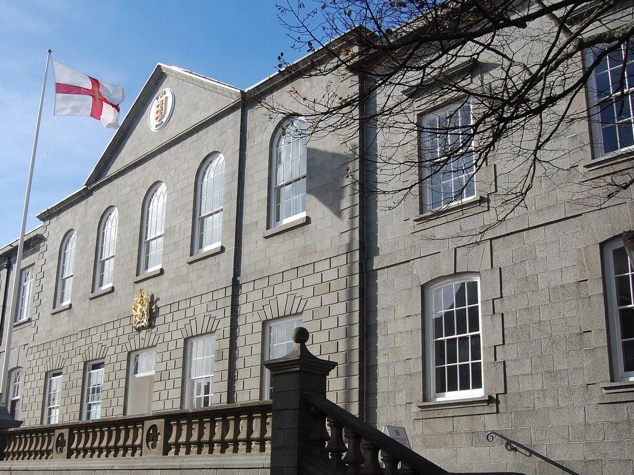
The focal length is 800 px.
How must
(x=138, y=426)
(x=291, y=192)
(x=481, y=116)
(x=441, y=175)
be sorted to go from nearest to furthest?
(x=481, y=116)
(x=138, y=426)
(x=441, y=175)
(x=291, y=192)

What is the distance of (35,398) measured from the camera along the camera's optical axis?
26169 millimetres

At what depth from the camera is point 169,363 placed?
807 inches

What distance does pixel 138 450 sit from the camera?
43.2 feet

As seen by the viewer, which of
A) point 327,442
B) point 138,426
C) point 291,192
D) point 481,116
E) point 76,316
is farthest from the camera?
point 76,316

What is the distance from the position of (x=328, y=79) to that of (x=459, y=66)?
212 inches

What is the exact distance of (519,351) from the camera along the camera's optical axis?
13228 mm

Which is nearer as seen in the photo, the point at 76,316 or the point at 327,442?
the point at 327,442

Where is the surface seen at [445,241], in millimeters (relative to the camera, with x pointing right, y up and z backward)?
(2363, -80, -14844)

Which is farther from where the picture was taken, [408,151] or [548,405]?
[408,151]

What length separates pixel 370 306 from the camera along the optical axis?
15.9 meters

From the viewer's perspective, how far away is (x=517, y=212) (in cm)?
1397

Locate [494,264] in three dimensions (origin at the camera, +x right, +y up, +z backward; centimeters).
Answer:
(307, -48, -1402)

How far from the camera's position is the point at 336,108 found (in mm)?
9499

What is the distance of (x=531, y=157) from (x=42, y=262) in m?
20.8

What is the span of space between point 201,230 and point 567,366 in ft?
37.8

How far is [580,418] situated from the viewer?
12195mm

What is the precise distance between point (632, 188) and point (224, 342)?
9968 millimetres

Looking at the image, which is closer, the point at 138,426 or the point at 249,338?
the point at 138,426

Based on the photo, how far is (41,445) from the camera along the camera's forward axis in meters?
16.0

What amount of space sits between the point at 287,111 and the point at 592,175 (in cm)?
718

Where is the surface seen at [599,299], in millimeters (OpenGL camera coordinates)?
(4288, -945, -12356)

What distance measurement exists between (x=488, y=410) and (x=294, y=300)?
17.9 feet
